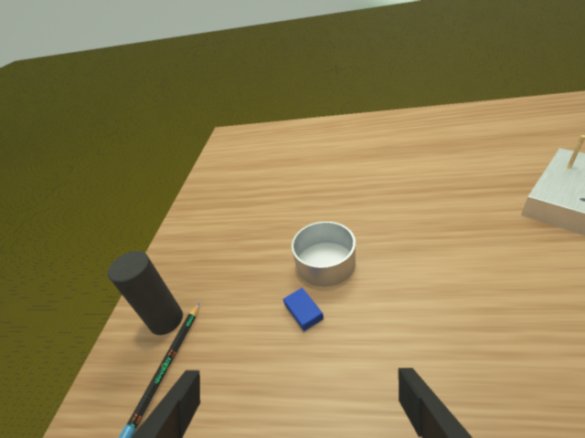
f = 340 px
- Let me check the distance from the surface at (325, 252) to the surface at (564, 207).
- 234 mm
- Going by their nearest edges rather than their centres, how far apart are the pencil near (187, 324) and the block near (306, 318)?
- 84 mm
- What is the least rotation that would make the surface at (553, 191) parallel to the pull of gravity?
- 90 degrees
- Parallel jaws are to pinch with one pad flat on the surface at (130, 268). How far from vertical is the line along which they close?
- 0 degrees
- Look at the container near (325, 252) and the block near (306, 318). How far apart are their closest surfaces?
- 13 mm
